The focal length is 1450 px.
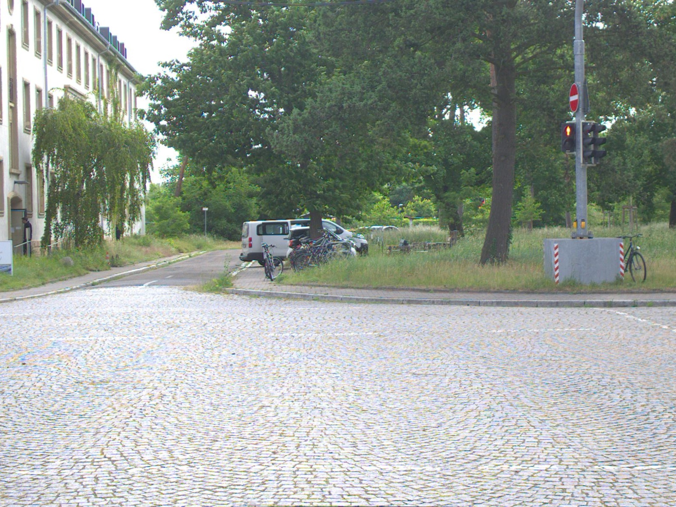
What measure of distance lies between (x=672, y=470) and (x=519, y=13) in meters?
25.0

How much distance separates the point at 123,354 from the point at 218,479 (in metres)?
8.81

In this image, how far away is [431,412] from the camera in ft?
37.8

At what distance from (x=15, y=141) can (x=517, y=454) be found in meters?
48.0

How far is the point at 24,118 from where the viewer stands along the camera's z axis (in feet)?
187

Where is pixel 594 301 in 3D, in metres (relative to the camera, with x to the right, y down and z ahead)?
(4.80, 0.88, 27.11)

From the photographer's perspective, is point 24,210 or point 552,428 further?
point 24,210

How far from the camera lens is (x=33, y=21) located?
59.1 meters

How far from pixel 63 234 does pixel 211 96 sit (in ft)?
43.1

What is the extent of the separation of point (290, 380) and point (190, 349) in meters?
3.93

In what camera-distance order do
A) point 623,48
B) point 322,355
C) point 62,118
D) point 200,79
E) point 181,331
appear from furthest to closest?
1. point 62,118
2. point 200,79
3. point 623,48
4. point 181,331
5. point 322,355

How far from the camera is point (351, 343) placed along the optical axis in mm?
18272

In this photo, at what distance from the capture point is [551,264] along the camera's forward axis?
36.4 metres

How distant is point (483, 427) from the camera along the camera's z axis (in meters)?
10.7

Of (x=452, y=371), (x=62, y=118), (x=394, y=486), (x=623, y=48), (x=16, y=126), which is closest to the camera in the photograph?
(x=394, y=486)

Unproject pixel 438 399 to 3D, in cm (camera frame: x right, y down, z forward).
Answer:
(87, 124, 1245)

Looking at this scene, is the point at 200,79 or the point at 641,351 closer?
the point at 641,351

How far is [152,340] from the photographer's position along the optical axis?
19124 millimetres

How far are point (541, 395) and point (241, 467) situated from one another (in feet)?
14.4

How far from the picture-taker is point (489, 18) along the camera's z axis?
3425 cm

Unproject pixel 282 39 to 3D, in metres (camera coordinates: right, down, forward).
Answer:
(-1.87, -7.05, 48.13)

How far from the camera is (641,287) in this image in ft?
94.6

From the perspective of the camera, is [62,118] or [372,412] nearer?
[372,412]
